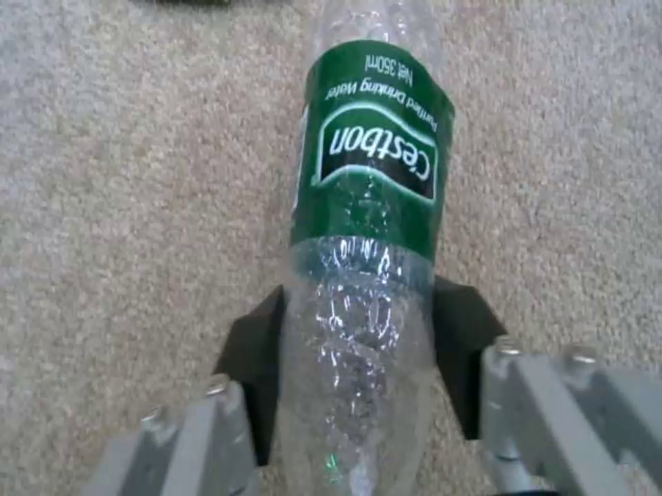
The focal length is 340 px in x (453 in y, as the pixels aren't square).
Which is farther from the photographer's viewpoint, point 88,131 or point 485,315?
point 88,131

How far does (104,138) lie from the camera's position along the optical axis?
168mm

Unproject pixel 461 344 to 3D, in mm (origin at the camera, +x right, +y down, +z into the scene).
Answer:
(32, 18, 83)

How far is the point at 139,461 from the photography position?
0.065 metres

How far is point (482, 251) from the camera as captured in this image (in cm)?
16.2

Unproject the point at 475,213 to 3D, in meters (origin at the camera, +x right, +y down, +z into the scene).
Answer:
(0.071, -0.011, 0.167)

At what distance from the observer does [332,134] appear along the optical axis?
101 mm

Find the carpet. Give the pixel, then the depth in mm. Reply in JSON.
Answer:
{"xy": [124, 172], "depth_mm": 165}

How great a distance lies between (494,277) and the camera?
16.0 cm

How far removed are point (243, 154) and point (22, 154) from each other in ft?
0.354

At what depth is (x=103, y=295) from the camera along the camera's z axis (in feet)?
0.496

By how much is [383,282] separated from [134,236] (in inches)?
4.89

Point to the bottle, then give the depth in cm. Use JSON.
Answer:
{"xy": [369, 199], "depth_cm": 9.6}

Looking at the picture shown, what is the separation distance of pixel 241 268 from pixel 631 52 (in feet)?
0.772

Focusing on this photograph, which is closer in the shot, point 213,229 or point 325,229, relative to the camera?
point 325,229

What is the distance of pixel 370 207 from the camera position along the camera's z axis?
0.096 metres

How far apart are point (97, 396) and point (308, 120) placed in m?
0.125

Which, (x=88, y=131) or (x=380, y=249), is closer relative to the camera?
(x=380, y=249)

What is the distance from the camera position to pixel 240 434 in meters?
0.074
